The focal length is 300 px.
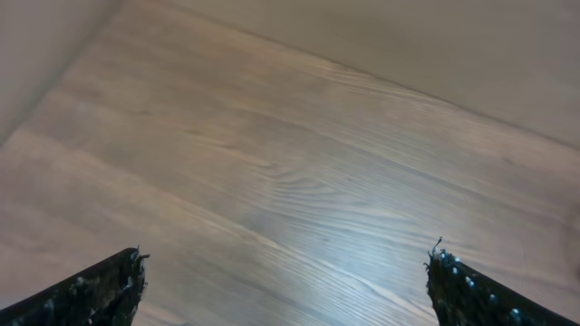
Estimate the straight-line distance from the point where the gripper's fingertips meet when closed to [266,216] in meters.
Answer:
0.41

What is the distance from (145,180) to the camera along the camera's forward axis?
52.0 centimetres

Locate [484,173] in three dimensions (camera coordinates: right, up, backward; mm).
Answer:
(352, -18, -532)

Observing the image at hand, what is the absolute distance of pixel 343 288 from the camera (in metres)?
0.46

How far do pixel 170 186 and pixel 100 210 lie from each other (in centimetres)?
12.4

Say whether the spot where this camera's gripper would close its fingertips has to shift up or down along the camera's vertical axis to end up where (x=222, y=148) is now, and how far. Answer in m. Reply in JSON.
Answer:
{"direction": "up", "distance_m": 0.060}

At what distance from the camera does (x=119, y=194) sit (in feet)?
1.68

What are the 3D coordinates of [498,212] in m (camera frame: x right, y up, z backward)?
(0.361, -0.085, -0.506)

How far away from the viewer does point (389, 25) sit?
49.2 cm

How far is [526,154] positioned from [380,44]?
0.34 m

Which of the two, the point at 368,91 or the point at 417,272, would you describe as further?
the point at 368,91

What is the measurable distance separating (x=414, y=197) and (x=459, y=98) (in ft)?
0.72

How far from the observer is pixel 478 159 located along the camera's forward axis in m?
0.54

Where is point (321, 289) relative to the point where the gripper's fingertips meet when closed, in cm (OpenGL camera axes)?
(4.8, -16.4, -36.5)

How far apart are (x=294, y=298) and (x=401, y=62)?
455mm

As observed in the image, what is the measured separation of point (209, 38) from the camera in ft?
2.08

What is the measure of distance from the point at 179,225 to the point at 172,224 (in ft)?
0.04

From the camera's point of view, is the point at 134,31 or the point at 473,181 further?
the point at 134,31

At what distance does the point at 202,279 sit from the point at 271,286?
0.11 metres

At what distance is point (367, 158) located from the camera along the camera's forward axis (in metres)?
0.54

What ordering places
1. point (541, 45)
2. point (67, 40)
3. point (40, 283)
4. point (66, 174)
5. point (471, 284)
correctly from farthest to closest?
point (67, 40), point (66, 174), point (40, 283), point (541, 45), point (471, 284)

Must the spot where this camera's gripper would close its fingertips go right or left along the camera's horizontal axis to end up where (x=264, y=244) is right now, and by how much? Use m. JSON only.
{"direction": "left", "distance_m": 0.043}

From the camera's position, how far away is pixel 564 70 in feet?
1.43

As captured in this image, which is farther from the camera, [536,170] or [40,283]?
[536,170]

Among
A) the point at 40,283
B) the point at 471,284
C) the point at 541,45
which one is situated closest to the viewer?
the point at 471,284

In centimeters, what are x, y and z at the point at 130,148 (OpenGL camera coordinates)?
(-29.8, 2.8, -54.1)

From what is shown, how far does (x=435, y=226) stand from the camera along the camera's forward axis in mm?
497
